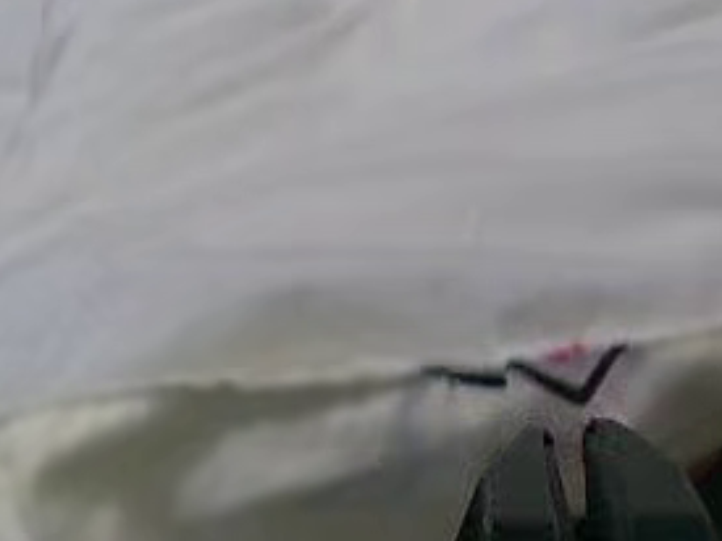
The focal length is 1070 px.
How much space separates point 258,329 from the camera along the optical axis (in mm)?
193

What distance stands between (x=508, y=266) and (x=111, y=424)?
0.250 ft

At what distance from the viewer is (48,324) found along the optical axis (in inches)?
8.24

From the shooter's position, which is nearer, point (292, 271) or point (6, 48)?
point (292, 271)

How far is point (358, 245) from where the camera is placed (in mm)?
208

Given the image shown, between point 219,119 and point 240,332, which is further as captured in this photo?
point 219,119

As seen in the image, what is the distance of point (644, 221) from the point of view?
202 mm

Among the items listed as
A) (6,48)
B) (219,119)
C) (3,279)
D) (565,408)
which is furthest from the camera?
(6,48)

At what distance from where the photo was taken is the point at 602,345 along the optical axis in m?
0.18

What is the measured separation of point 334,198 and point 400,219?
0.054 ft

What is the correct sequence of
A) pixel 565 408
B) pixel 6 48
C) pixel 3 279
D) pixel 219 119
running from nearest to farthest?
pixel 565 408
pixel 3 279
pixel 219 119
pixel 6 48

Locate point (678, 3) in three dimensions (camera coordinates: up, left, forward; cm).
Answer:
(7.4, -8.7, 29.1)

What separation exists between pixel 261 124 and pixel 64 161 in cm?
6.0

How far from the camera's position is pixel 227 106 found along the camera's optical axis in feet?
1.05

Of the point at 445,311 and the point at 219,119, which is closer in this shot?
the point at 445,311

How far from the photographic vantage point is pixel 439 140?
25.4 cm

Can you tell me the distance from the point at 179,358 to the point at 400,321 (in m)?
0.04

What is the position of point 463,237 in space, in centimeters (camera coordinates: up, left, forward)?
(0.6, -2.0, 20.8)

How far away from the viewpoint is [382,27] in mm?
333

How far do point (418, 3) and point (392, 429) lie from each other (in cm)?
19.3

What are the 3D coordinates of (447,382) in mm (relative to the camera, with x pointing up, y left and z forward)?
(-19, -14, 178)

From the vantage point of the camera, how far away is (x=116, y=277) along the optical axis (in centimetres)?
21.3

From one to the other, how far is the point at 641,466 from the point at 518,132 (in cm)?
16.8
